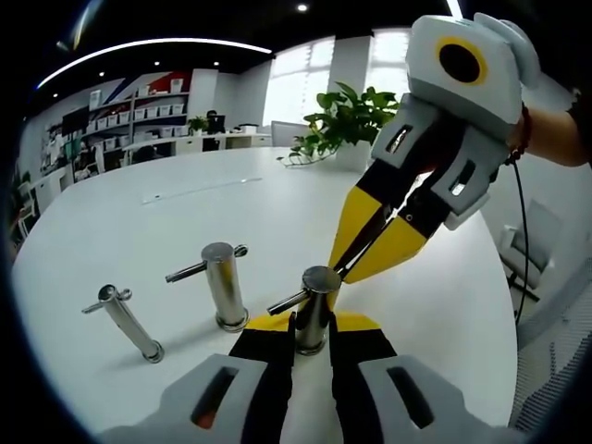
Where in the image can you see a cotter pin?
(286,301)

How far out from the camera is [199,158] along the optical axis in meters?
0.677

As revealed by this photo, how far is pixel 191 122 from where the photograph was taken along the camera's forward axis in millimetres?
2564

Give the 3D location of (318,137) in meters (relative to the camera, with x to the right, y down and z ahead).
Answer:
(0.040, -0.324, 0.668)

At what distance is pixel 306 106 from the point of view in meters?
3.114

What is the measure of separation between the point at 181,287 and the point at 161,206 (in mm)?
214

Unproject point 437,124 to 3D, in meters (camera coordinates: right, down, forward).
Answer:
(0.081, -0.063, 0.090)

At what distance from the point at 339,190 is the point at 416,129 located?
0.374 metres

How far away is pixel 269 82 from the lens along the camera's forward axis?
3644 mm

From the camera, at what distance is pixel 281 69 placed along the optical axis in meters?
3.315

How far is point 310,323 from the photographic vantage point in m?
0.103

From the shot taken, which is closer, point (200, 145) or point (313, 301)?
point (313, 301)

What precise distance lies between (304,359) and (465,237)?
0.424 m

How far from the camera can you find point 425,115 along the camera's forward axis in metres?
0.093

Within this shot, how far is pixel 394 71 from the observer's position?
181.5cm

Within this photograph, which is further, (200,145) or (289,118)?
(289,118)

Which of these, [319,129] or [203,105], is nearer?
[319,129]

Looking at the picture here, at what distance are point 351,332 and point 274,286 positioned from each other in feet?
0.350
